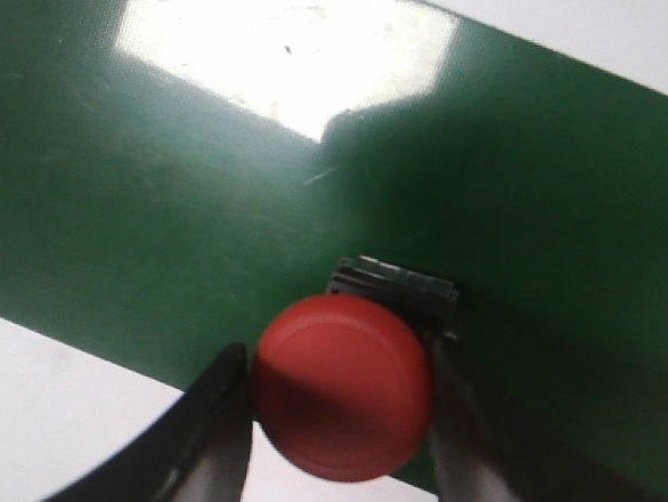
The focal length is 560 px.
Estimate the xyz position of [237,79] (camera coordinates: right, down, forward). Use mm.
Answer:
(-31, -55, 178)

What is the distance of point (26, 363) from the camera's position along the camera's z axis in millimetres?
280

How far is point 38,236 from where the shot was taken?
193 mm

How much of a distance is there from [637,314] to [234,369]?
0.139m

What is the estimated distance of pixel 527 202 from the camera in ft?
0.580

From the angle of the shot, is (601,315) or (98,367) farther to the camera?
(98,367)

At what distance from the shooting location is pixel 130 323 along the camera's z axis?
0.195 metres

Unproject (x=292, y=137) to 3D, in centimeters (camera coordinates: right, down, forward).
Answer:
(-1.3, -3.7, 17.9)

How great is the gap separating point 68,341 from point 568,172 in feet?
0.577

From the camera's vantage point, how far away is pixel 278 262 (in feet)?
0.614

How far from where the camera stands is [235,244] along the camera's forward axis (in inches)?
7.37

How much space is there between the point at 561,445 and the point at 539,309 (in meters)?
0.112

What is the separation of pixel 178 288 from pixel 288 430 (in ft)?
0.323

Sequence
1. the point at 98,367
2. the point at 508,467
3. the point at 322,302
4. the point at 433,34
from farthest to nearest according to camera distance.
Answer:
the point at 98,367 → the point at 433,34 → the point at 322,302 → the point at 508,467

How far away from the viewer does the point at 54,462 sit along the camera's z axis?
0.943ft

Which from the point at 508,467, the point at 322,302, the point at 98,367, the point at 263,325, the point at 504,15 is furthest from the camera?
the point at 98,367

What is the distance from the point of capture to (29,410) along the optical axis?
284 millimetres

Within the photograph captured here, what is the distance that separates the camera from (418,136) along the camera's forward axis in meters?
0.176

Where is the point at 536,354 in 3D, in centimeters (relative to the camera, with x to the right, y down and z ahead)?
(6.6, 3.4, 18.5)

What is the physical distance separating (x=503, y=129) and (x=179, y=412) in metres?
0.131

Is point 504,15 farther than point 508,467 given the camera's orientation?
Yes

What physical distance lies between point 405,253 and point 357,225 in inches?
0.72

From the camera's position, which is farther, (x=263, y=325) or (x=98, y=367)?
(x=98, y=367)
